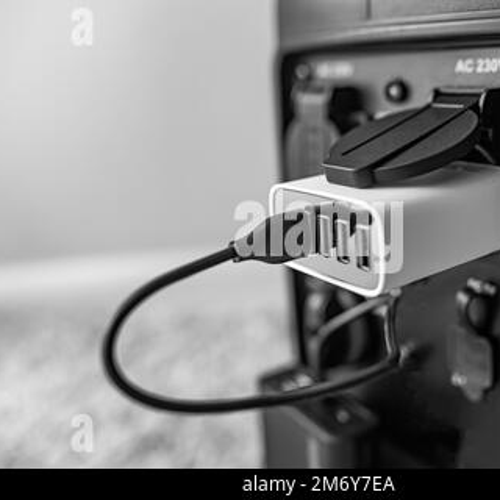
<question>Report the longest visible dimension of the usb port near (363, 247).
A: 2.0 inches B: 0.5 inches C: 4.0 inches D: 1.0 inches</question>
<answer>B</answer>
<question>what length is the recessed port near (342, 241)
[inches]</question>
<answer>0.5 inches.</answer>
<question>How far apart, point to point, are the usb port near (363, 247) and the recessed port near (342, 241), in inches?</question>
<answer>0.3 inches.</answer>
<question>So how far away from us is the recessed port near (342, 241) in this picture?
A: 10.5 inches B: 20.4 inches</question>
<answer>A</answer>
